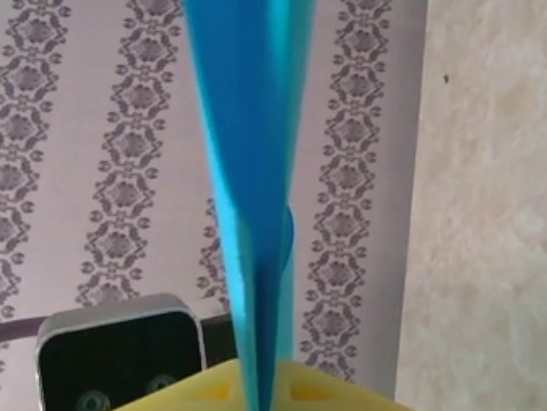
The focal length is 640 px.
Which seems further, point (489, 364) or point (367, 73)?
point (367, 73)

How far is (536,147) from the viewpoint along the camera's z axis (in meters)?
0.505

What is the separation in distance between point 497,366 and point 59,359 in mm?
440

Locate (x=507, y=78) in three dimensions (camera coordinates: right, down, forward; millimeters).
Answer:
(207, -113, 561)

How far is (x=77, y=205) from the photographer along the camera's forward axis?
0.768 m

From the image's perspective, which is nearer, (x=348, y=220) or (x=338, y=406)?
(x=338, y=406)

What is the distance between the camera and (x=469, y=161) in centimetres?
61.6

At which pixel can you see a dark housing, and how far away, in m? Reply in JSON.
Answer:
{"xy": [117, 363], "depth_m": 0.162}

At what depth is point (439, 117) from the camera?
70.0cm

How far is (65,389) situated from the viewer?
158 mm

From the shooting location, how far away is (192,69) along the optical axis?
798 mm

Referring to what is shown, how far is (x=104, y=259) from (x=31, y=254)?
85 mm

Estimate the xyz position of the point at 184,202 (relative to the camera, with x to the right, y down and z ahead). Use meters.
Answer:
(-0.110, -0.005, 0.786)

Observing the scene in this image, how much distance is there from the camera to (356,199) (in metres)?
0.796

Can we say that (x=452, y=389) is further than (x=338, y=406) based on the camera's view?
Yes

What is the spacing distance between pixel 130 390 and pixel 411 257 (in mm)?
596

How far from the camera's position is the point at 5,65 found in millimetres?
766

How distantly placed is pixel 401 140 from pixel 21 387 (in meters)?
0.537
